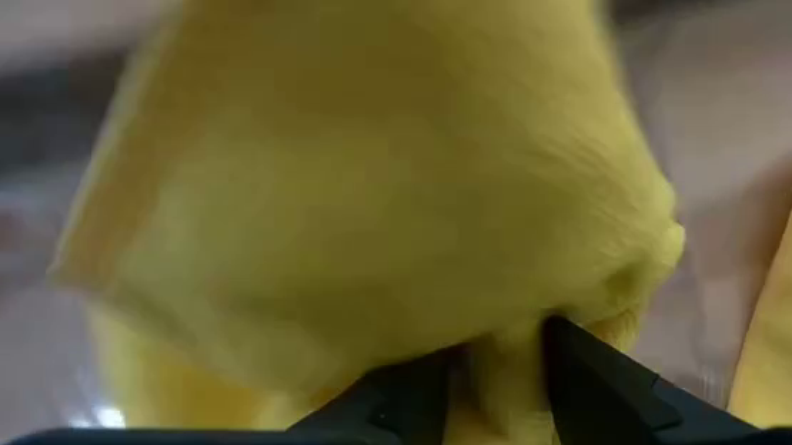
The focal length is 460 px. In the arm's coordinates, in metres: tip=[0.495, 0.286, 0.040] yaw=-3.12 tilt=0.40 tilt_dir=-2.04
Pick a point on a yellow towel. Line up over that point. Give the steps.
Yellow towel: at (498, 355)
Where the gripper would land: (502, 341)
Gap right in the image: about -0.005 m
Gap up in the image: about -0.001 m
Image right, in the arm's axes = (cos(yaw), sin(yaw)) = (cos(-3.12), sin(-3.12)) = (-1.000, -0.022)
Image up, in the arm's axes = (-sin(yaw), cos(yaw)) = (0.022, -1.000)
Move = gap right * image right + gap up * image up = -0.005 * (-1.000, -0.022) + (-0.001) * (0.022, -1.000) = (0.005, 0.001) m
Goal = tip + move = (0.495, 0.286) + (0.005, 0.001) = (0.500, 0.287) m
Distance to move = sqrt(0.005^2 + 0.001^2) = 0.005 m
Already lined up (within 0.02 m)? 0.005 < 0.02, so yes
